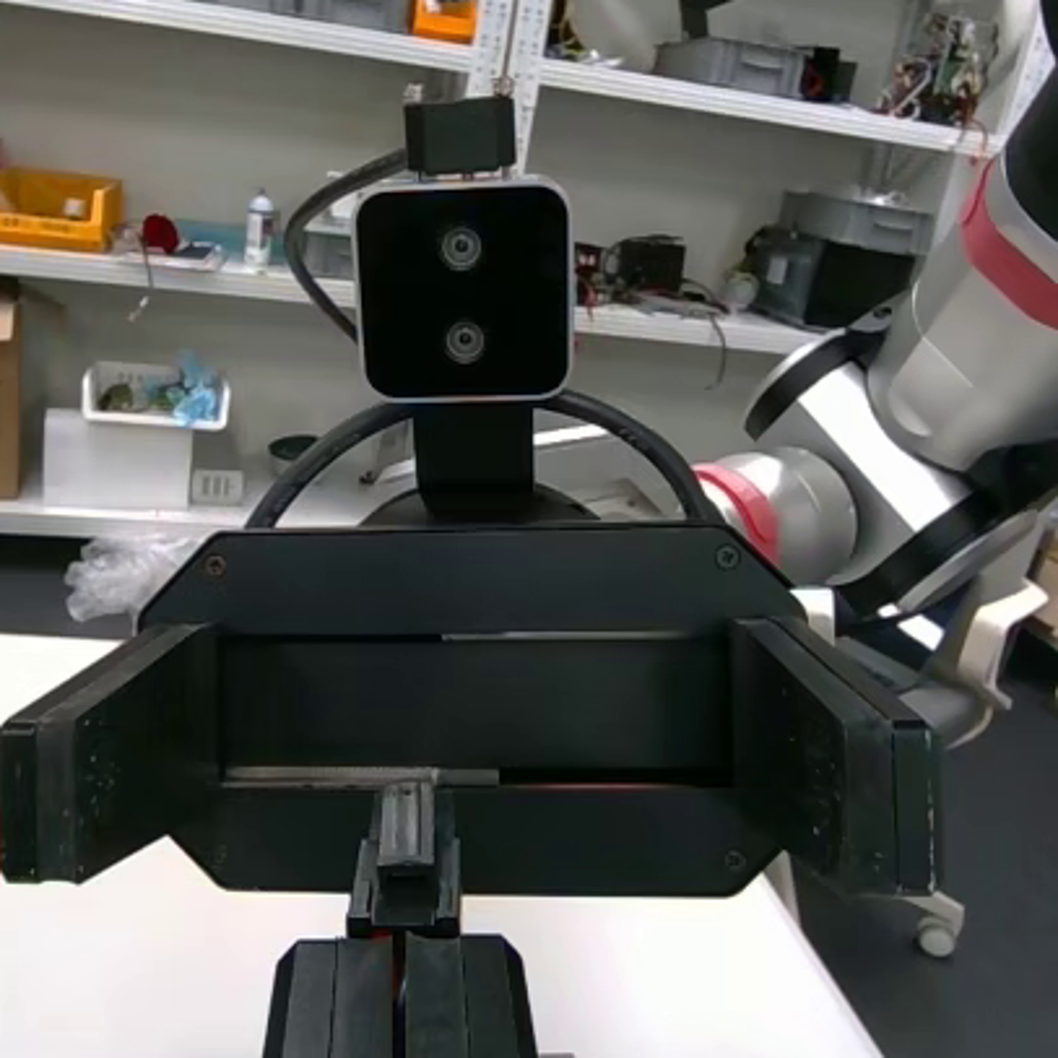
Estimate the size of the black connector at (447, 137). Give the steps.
Real size ≈ 2.1 cm
Edges: (405, 141), (512, 133)
Apparent size = √((512 − 405)² + (141 − 133)²) = 107 px
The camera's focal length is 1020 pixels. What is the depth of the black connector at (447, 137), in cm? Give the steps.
Depth = focal length × real size ÷ apparent size = 1020 × 2.1 ÷ 107 = 20.0 cm
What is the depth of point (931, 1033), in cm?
152.4
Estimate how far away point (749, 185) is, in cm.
297.0
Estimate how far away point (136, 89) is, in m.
2.57
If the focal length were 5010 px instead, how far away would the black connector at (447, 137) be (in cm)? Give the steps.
Depth = focal length × real size ÷ apparent size = 5010 × 2.1 ÷ 107 = 98.3 cm
